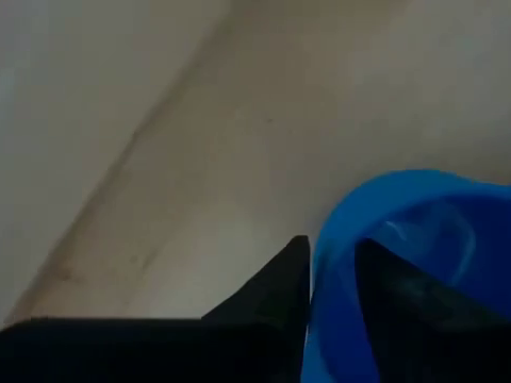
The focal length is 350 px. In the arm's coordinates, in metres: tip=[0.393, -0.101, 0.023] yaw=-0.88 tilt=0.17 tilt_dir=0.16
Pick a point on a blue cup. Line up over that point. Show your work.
Blue cup: pixel (463, 255)
Where the gripper would land: (327, 233)
Gap right in the image ≈ 0.055 m
Gap up in the image ≈ -0.010 m
Image right, in the arm's axes = (cos(yaw), sin(yaw)) = (cos(-0.88), sin(-0.88)) = (0.637, -0.771)
Image up, in the arm's axes = (-sin(yaw), cos(yaw)) = (0.771, 0.637)
Move = gap right × image right + gap up × image up = 0.055 × (0.637, -0.771) + (-0.010) × (0.771, 0.637) = (0.027, -0.049) m
Goal = tip + move = (0.393, -0.101) + (0.027, -0.049) = (0.420, -0.150) m
Distance to move = √(0.027² + (-0.049)²) = 0.056 m
Already lined up (within 0.02 m)? 0.056 ≥ 0.02, so no
